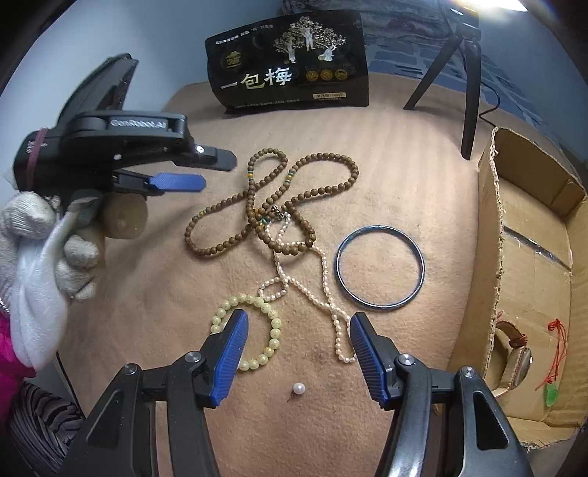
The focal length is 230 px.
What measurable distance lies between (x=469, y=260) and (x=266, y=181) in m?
0.21

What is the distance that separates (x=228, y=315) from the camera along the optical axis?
0.17 m

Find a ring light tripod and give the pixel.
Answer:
(472, 86)

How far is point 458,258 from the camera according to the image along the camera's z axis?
0.15m

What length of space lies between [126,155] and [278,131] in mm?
209

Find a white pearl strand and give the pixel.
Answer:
(326,276)

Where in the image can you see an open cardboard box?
[536,278]

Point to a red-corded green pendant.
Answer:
(551, 367)

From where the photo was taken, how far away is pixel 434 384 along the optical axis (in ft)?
0.21

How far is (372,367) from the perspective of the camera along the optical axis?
78 mm

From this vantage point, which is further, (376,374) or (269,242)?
(269,242)

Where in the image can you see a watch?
[515,352]

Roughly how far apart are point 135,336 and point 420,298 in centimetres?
26.9

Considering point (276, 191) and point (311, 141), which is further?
point (311, 141)

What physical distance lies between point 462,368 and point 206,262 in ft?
0.68

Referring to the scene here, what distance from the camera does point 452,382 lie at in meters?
0.06

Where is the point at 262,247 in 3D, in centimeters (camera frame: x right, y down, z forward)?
(-2.9, -0.6, 19.3)

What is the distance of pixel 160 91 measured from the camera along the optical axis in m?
0.41

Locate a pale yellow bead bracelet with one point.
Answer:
[275, 331]

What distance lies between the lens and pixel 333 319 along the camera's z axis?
0.15 meters

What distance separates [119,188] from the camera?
6.00 inches

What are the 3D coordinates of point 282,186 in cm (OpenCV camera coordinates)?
(-1.3, -6.7, 21.5)

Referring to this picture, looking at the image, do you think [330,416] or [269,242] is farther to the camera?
[269,242]
